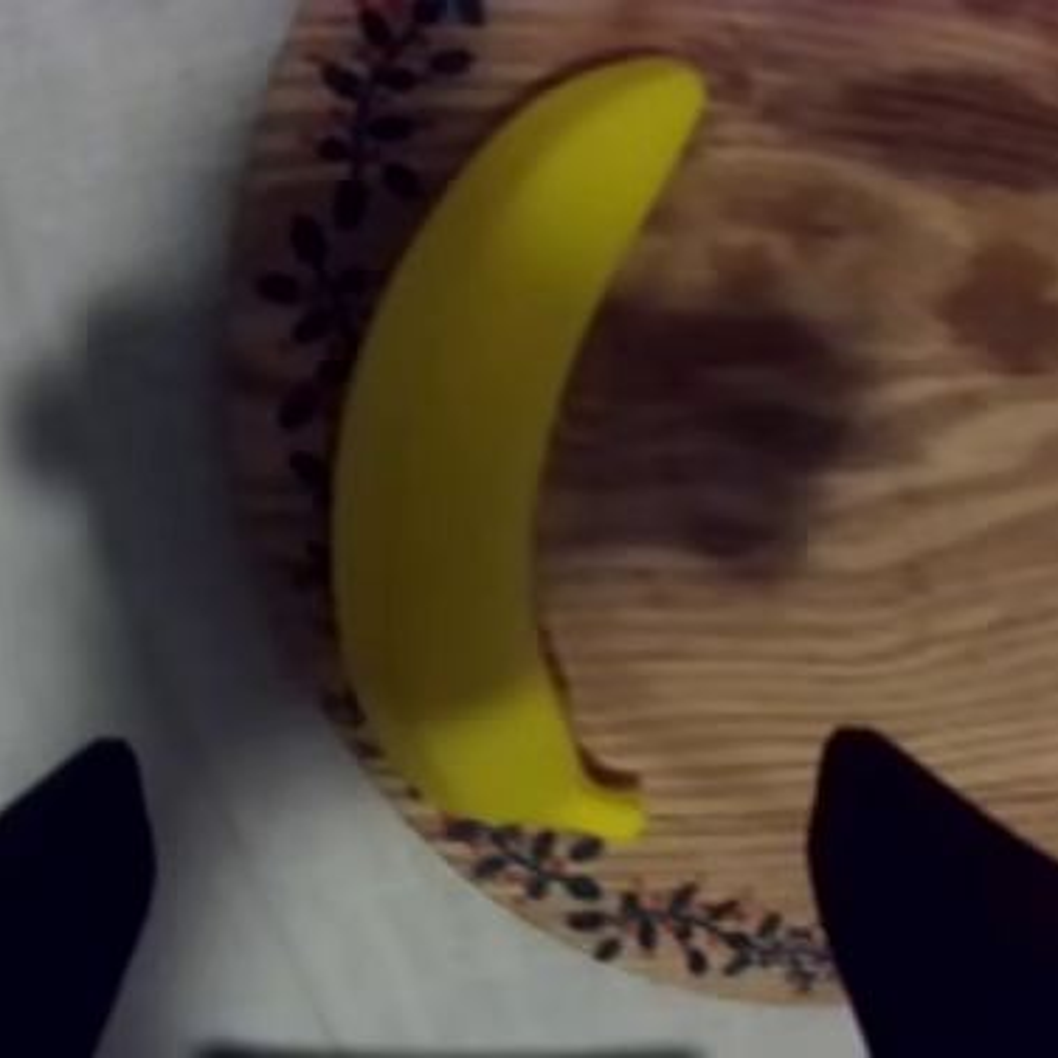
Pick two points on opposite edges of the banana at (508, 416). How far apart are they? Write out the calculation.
Physical size ≈ 12.6 cm
Edges: (474, 816), (536, 99)
Apparent size = √((536 - 474)² + (816 - 99)²) = 720 px
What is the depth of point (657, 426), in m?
0.208
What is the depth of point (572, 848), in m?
0.226
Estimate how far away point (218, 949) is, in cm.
23.9
